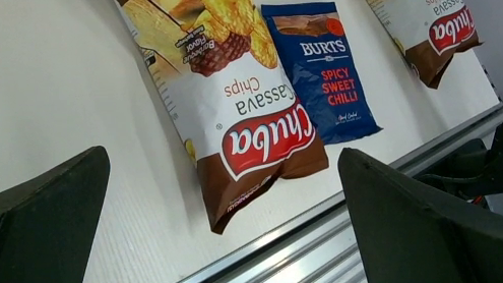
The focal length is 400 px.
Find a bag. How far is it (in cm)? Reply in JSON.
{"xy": [246, 130], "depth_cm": 37.8}
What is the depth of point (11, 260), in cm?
8.1
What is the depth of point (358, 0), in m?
0.639
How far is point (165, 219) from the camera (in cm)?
38.9
